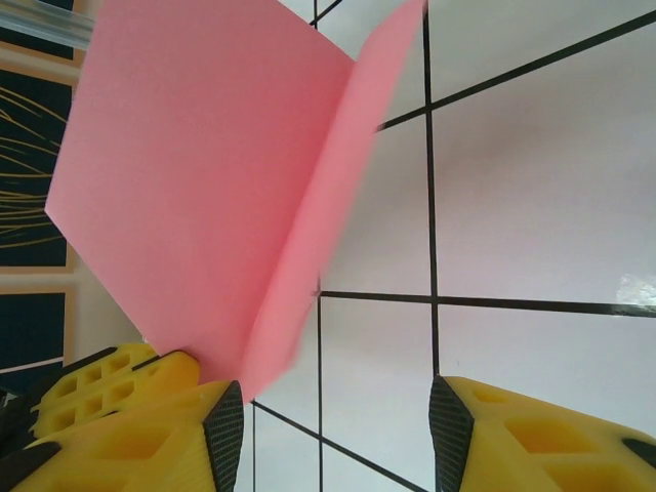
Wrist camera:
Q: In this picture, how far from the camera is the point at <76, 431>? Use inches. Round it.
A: 3 inches
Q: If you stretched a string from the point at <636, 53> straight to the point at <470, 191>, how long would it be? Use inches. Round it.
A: 3 inches
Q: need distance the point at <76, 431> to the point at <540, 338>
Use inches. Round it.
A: 6 inches
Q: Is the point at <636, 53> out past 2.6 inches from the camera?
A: yes
